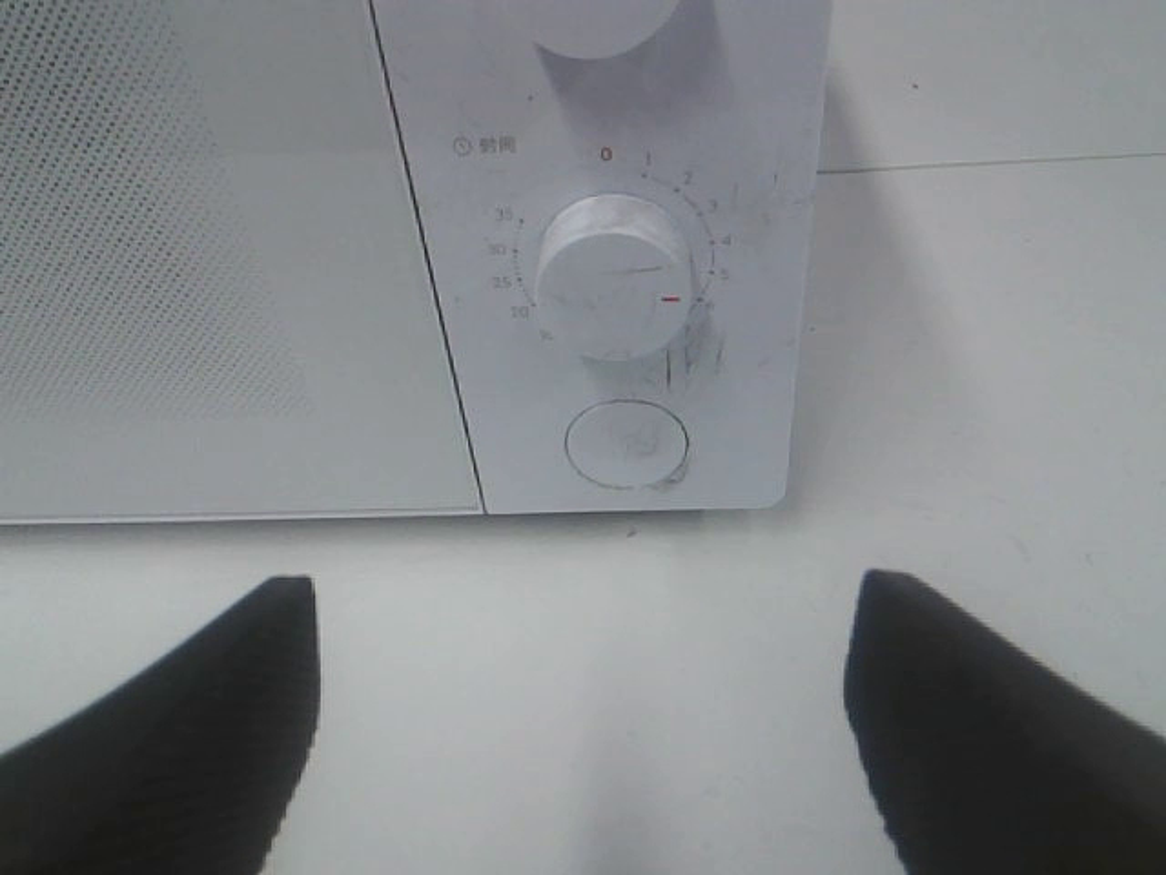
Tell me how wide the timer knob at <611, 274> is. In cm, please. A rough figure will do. 4 centimeters
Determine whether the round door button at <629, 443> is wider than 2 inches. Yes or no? No.
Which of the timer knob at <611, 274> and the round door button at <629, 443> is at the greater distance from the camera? That would be the round door button.
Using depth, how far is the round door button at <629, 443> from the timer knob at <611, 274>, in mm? Around 69 millimeters.
